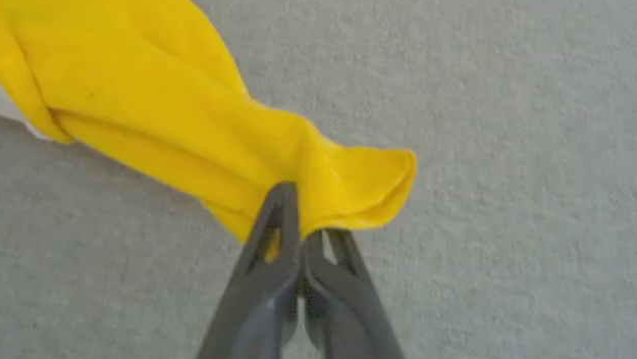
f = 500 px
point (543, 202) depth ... 203 mm
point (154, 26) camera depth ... 191 mm
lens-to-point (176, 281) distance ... 169 mm
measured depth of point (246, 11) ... 226 mm
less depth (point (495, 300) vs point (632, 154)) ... point (495, 300)
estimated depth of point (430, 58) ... 227 mm
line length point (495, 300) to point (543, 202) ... 46 mm
